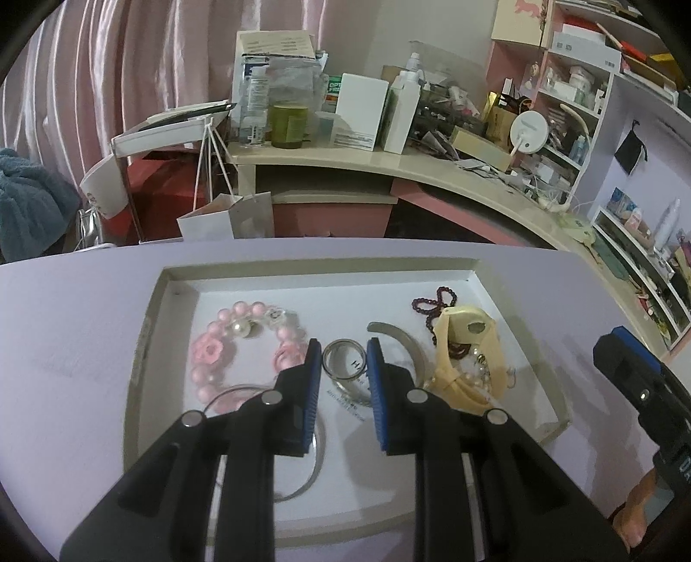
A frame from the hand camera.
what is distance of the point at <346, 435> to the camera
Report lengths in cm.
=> Maybe 14.3 cm.
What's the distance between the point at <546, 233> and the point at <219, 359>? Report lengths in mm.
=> Somewhere around 674 mm.
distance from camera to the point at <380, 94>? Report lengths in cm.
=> The point at <380, 94> sits about 50.0 cm away.
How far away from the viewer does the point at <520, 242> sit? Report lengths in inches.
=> About 21.4 in.
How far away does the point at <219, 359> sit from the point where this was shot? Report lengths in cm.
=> The point at <219, 359> sits about 15.8 cm away.
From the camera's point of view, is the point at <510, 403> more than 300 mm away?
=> Nope
